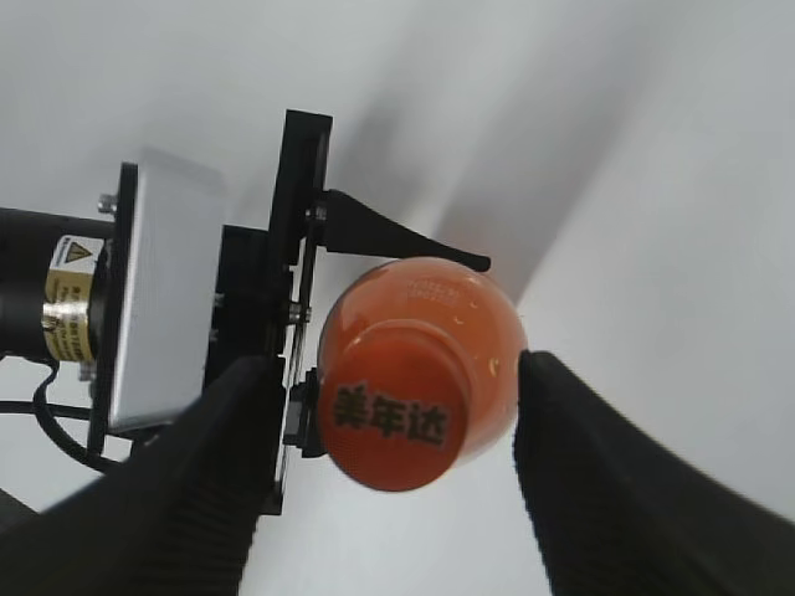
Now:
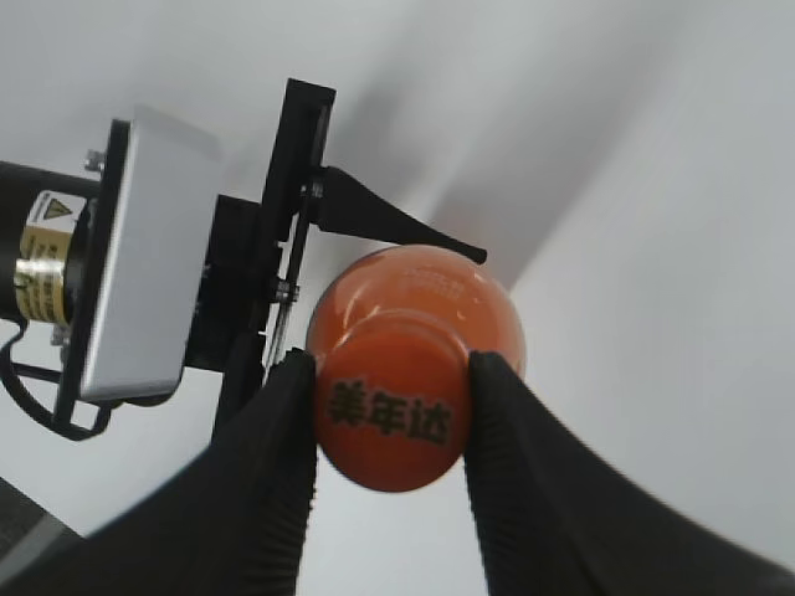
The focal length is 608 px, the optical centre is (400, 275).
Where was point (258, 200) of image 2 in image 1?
[266, 227]
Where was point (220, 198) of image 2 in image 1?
[226, 228]
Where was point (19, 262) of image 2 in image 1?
[45, 306]
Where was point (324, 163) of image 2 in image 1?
[326, 187]
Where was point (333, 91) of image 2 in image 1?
[330, 118]
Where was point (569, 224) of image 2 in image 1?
[572, 225]
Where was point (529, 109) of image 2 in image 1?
[524, 117]
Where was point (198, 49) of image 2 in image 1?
[200, 87]
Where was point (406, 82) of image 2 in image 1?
[402, 101]
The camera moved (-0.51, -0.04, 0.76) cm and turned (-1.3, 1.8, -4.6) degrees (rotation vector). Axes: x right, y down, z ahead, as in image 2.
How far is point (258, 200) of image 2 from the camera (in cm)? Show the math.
Match in image 1: (266, 227)
Lens distortion: small
Corrected for the turn = (266, 227) rotated by (1.3, -1.8, 4.6) degrees = (250, 201)
Parallax in x = 250 - 258 = -8 px, too small to triangulate
Depth by eye ≈ 36.0 cm
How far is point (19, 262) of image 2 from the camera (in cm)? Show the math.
Match in image 1: (45, 306)
Lens distortion: small
Corrected for the turn = (45, 306) rotated by (1.3, -1.8, 4.6) degrees = (18, 263)
Parallax in x = 18 - 19 = -1 px, too small to triangulate
Depth by eye ≈ 20.7 cm
